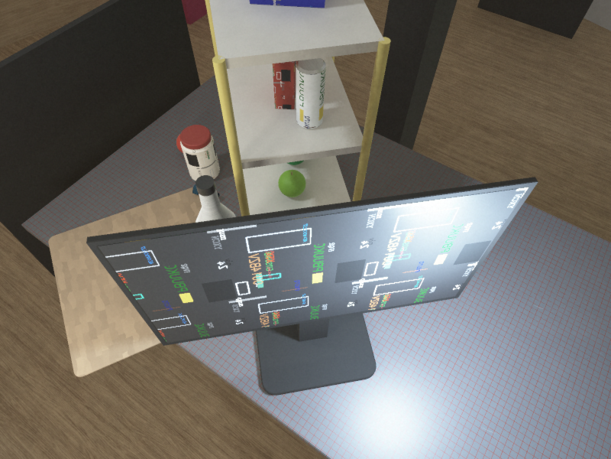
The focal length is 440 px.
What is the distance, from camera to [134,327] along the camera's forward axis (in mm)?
881

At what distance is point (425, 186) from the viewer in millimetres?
1099

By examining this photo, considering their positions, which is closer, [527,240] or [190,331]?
[190,331]

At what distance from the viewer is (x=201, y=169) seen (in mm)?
1051

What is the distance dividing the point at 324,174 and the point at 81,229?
0.586 metres

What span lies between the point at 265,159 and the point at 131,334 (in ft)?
1.433

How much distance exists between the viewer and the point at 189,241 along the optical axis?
49.9 centimetres

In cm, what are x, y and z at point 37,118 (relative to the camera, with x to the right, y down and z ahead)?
(-67.6, -28.0, 110.6)

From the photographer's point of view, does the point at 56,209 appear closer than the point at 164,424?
Yes

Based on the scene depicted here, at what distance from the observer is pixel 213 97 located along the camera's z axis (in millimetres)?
1278

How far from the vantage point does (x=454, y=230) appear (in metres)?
0.585

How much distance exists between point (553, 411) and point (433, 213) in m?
0.530

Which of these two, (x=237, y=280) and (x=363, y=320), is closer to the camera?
(x=237, y=280)

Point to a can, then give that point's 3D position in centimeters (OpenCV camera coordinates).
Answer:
(310,92), at (0.9, -24.7, 79.1)

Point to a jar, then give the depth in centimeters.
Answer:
[199,151], 100.5 centimeters

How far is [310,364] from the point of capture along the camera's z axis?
836 mm

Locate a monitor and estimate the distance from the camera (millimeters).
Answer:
(309,274), 615 millimeters

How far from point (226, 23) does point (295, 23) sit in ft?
0.353

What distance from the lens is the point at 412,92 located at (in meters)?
1.798

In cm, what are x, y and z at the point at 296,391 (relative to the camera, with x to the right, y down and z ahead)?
(-1.6, 29.9, 81.3)
